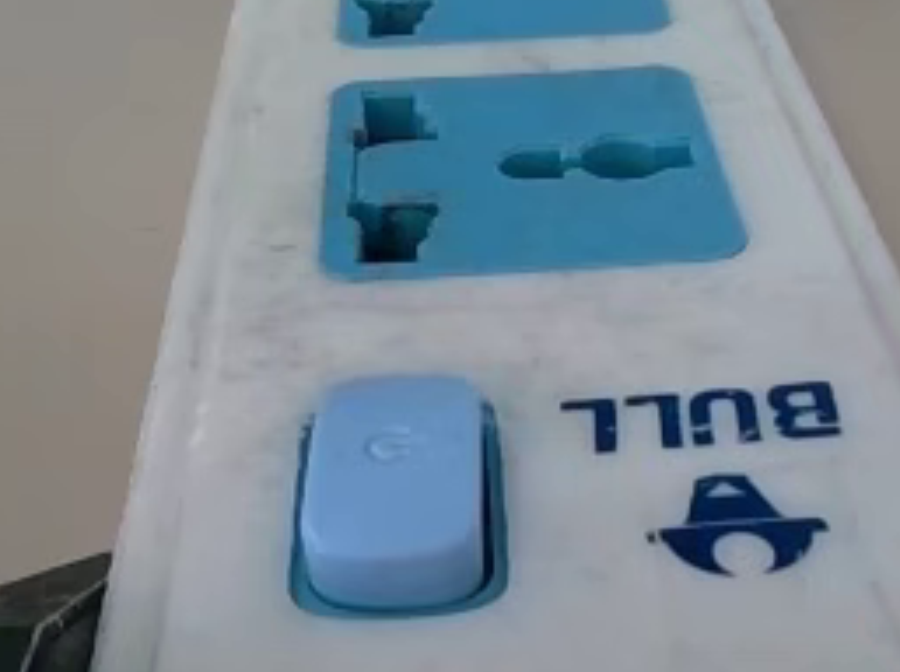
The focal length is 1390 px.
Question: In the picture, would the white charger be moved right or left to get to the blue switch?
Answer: left

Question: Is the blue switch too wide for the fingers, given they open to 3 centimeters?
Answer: no

